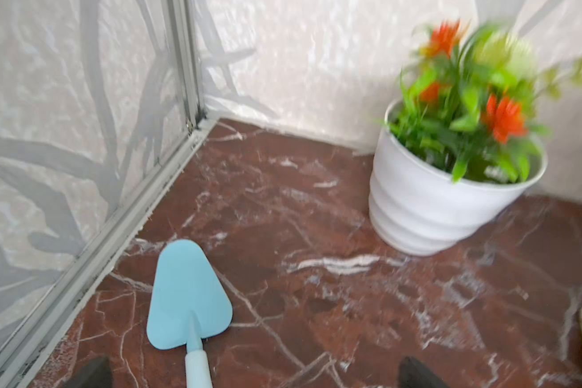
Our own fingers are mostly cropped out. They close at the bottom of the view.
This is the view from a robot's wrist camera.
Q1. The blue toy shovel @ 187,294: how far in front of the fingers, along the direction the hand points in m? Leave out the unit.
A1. 0.144

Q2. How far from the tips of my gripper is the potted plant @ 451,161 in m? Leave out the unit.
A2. 0.222

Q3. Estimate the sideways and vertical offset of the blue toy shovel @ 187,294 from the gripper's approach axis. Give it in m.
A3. 0.063 to the left; 0.102 down

